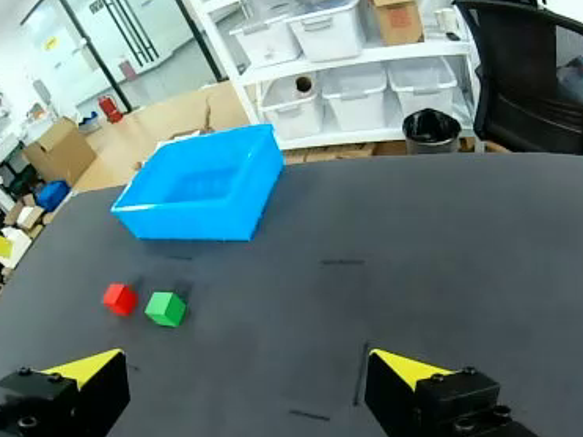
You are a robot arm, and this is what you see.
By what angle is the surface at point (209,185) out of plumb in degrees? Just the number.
86
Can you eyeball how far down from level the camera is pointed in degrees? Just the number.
41
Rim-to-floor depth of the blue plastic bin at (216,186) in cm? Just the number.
7.0
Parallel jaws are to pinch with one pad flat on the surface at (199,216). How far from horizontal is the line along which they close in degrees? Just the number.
2
